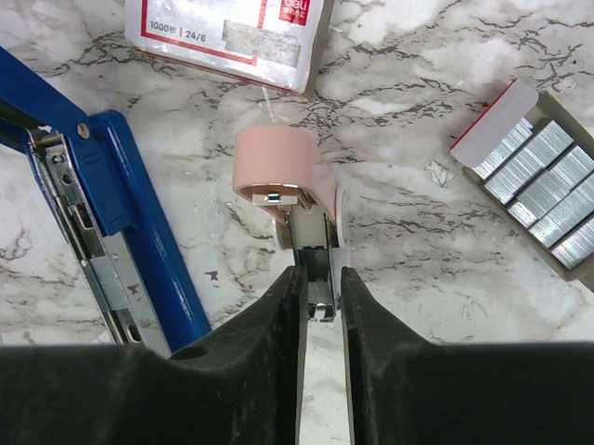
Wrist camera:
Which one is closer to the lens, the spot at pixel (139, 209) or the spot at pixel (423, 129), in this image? The spot at pixel (423, 129).
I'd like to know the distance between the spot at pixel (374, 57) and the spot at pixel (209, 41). 2.4 inches.
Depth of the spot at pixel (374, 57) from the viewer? 5.9 inches.
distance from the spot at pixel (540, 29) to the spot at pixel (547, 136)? 1.5 inches.
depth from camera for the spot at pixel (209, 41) 5.7 inches.
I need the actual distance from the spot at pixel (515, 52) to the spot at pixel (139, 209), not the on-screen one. 6.5 inches.
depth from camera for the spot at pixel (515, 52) 5.5 inches.
